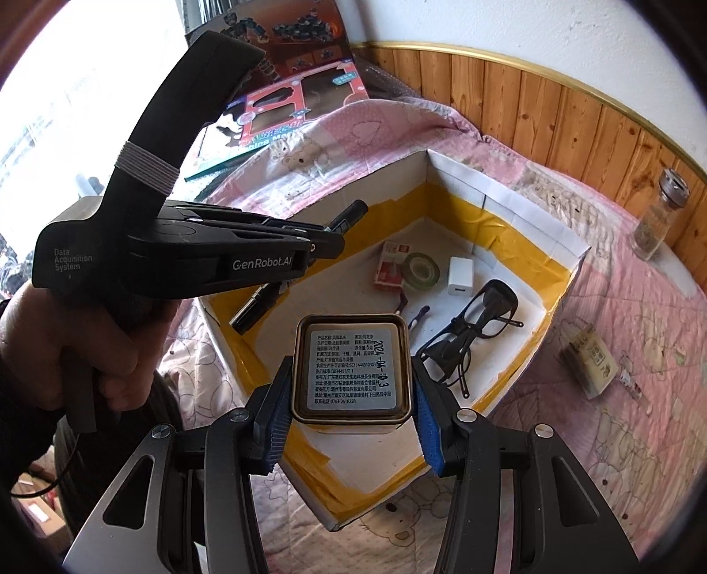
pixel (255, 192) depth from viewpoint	512mm
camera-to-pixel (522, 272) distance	279mm
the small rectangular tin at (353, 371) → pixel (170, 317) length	93mm
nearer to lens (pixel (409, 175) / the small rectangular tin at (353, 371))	the small rectangular tin at (353, 371)
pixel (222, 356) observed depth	175mm
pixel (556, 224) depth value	203mm
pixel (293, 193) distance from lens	488mm
